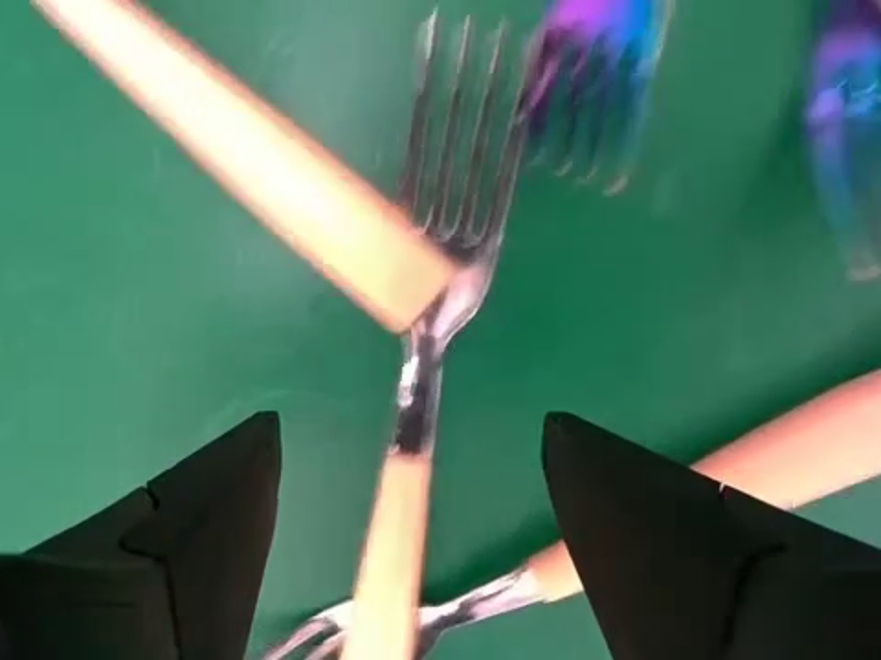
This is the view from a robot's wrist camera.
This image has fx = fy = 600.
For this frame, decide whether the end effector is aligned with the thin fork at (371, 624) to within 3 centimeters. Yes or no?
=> No
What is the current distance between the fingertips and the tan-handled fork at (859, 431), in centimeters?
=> About 10.3 centimeters.
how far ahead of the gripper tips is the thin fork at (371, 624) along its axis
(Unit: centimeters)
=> The thin fork at (371, 624) is 2.3 centimeters ahead.
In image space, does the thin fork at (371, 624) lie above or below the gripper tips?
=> In the shot, the thin fork at (371, 624) is below the gripper tips.
